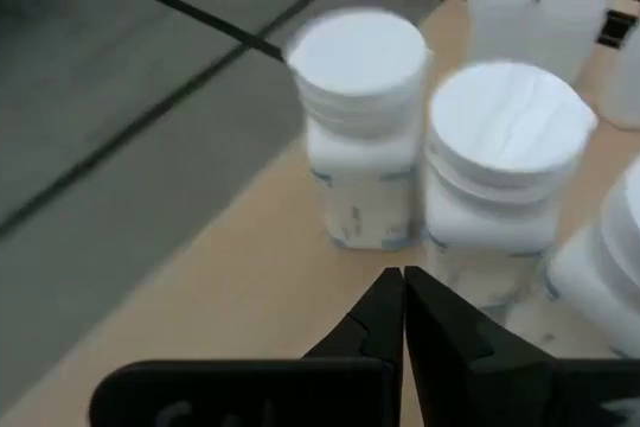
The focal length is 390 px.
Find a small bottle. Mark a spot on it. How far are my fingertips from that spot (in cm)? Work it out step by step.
Where the fingertips would meet: at (402, 285), depth ≈ 11.0 cm
Small bottle: at (567, 21), depth ≈ 18.0 cm
Forward = object depth − fingertip depth = 18.0 − 11.0 = 7.0 cm
Right of the fingertips ≈ 8.5 cm
Down from the fingertips ≈ -11.2 cm
Straight-line distance = √(forward² + right² + down²) = √(7.0² + 8.5² + (-11.2)²) = 15.7 cm
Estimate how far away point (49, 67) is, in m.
1.732
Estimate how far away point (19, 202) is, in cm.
134.8
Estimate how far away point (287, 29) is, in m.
1.774
